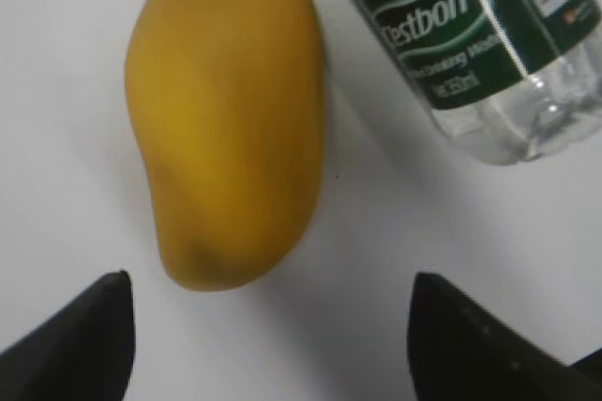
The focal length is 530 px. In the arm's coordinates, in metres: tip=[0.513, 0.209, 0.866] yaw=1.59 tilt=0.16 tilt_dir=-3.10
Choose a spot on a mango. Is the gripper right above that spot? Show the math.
Mango: pixel (223, 65)
Where the gripper would land: (268, 245)
Offset right in the image ≈ -0.014 m
Offset up in the image ≈ 0.057 m
Image right, in the arm's axes = (cos(yaw), sin(yaw)) = (cos(1.59), sin(1.59)) = (-0.019, 1.000)
Image up, in the arm's axes = (-sin(yaw), cos(yaw)) = (-1.000, -0.019)
Move = offset right · image right + offset up · image up = -0.014 · (-0.019, 1.000) + 0.057 · (-1.000, -0.019) = (-0.057, -0.015) m
Goal = tip + move = (0.513, 0.209) + (-0.057, -0.015) = (0.456, 0.194) m
Distance to move = √((-0.057)² + (-0.015)²) = 0.059 m
Lined up (within 0.02 m)? 0.059 ≥ 0.02, so no
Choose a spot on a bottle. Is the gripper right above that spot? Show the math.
Bottle: pixel (486, 17)
Where the gripper would land: (268, 245)
Offset right in the image ≈ 0.060 m
Offset up in the image ≈ 0.070 m
Image right, in the arm's axes = (cos(yaw), sin(yaw)) = (cos(1.59), sin(1.59)) = (-0.019, 1.000)
Image up, in the arm's axes = (-sin(yaw), cos(yaw)) = (-1.000, -0.019)
Move = offset right · image right + offset up · image up = 0.060 · (-0.019, 1.000) + 0.070 · (-1.000, -0.019) = (-0.071, 0.059) m
Goal = tip + move = (0.513, 0.209) + (-0.071, 0.059) = (0.442, 0.268) m
Distance to move = √((-0.071)² + 0.059²) = 0.092 m
Lined up (within 0.02 m)? 0.092 ≥ 0.02, so no
